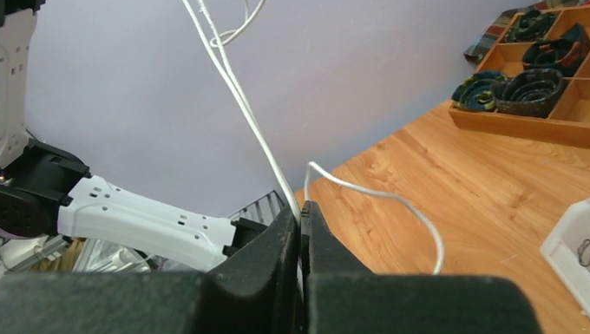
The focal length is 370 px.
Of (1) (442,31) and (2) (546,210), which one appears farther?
(1) (442,31)

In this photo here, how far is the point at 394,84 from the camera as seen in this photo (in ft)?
2.558

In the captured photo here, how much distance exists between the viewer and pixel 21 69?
0.371 meters

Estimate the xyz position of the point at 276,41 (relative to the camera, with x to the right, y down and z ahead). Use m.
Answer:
(-0.033, -0.234, 0.693)

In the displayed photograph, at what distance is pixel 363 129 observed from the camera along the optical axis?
0.811 metres

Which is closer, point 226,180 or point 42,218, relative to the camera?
point 42,218

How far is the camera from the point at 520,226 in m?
0.461

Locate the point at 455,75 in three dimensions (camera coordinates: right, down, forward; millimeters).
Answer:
(355, -202, 800)

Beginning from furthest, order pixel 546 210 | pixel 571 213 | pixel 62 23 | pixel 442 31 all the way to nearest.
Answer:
pixel 442 31 > pixel 62 23 > pixel 546 210 > pixel 571 213

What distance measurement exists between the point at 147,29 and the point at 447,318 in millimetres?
707

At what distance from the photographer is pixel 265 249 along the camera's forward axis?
9.4cm

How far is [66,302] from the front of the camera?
3.3 cm

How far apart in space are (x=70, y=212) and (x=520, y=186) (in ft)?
1.882

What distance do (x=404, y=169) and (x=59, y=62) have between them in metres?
0.615

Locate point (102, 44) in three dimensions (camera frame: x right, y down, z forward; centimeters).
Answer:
(-31.9, -20.4, 63.7)

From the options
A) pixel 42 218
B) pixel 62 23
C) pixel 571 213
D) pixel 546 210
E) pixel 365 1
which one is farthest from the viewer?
pixel 365 1

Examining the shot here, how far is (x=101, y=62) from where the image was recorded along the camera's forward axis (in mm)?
648

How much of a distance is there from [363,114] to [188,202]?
415mm

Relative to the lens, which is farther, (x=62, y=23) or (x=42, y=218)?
(x=62, y=23)

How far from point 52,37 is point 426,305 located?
742 millimetres

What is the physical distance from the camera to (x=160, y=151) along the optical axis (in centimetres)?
74.2

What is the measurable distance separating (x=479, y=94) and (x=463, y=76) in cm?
19.6

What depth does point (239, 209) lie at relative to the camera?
837 mm
